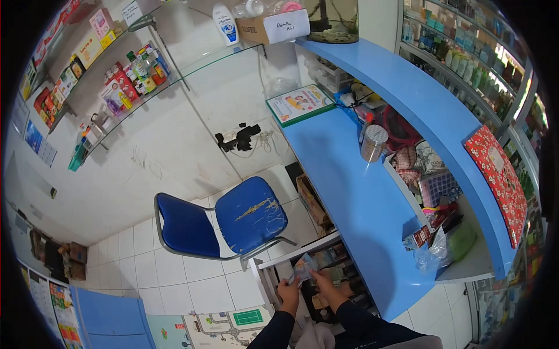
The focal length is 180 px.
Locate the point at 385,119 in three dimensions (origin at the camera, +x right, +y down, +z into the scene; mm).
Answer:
(408, -225, 589)

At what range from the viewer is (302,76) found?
93.3 cm

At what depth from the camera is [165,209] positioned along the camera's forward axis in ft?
2.302

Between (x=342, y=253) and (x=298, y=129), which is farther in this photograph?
(x=298, y=129)

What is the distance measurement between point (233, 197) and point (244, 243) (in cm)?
28.9

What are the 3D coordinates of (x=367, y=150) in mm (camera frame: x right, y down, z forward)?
(336, -101, 630)

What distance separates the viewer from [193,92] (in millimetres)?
860

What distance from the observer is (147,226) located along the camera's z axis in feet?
5.149

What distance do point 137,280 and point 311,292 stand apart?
209.1 centimetres

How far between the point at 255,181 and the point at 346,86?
0.742 meters

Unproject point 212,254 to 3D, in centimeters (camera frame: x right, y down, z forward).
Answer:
(-35.4, 40.3, 82.5)

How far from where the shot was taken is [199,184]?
4.778 feet

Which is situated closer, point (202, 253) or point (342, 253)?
point (342, 253)

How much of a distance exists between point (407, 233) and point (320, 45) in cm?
82.0

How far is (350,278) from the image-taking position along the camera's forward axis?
58.2 cm

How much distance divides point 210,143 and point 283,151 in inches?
21.38

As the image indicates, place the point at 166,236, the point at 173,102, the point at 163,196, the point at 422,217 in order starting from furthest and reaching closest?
the point at 173,102
the point at 163,196
the point at 166,236
the point at 422,217

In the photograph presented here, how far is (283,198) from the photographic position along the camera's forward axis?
57.39 inches

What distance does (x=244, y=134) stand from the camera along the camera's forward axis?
3.958ft

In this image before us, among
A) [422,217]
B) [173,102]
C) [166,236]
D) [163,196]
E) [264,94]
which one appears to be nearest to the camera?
[422,217]

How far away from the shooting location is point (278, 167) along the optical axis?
5.118 ft

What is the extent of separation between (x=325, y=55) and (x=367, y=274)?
0.804 metres

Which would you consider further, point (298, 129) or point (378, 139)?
point (298, 129)
